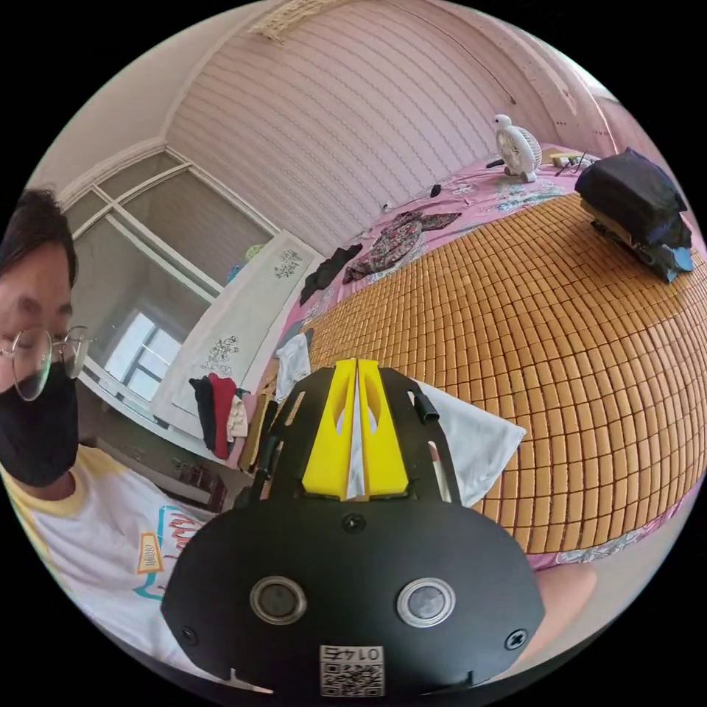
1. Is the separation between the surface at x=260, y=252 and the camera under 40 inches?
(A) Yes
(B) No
B
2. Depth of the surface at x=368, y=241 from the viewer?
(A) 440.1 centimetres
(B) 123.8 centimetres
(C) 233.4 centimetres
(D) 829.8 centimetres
B
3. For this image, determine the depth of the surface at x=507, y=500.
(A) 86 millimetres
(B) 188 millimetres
B
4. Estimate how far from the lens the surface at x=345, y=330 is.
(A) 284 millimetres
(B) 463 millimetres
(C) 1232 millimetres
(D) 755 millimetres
D
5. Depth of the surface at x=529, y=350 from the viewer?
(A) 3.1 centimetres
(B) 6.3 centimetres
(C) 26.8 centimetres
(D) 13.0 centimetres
C
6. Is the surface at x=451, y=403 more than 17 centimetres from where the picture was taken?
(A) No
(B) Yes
B
